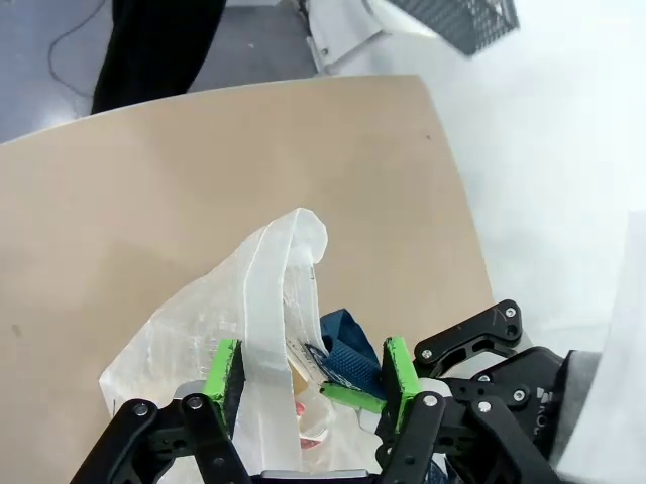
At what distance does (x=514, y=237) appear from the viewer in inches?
46.53

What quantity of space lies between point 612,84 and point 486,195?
2.005 ft

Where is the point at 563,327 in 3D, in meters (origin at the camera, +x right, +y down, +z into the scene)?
(0.862, 0.286, 1.094)

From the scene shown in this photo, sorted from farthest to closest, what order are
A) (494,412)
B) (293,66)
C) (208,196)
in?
(293,66)
(208,196)
(494,412)

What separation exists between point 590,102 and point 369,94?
78.2 centimetres

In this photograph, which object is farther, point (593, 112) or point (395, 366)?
point (593, 112)

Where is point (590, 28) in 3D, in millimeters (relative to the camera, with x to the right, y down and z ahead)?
(809, -659, 744)

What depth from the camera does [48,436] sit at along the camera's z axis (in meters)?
0.26

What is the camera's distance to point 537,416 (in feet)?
0.43

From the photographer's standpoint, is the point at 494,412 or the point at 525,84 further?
the point at 525,84

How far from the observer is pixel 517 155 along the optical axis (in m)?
1.09

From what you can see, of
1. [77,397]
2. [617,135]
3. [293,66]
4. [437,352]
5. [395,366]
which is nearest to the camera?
[395,366]

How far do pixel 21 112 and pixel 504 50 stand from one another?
168.0cm

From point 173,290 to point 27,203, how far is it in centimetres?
18.8

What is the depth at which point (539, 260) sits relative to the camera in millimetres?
1124

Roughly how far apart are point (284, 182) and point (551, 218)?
0.99 m

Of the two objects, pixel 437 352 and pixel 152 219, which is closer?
pixel 437 352

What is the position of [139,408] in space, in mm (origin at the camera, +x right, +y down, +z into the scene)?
(-53, 47, 90)

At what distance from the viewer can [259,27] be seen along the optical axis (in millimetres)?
1603

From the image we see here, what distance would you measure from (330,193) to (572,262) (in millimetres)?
971

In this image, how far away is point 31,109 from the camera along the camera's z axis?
0.94 m

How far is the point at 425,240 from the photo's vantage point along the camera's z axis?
2.092ft

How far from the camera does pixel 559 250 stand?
3.454 ft
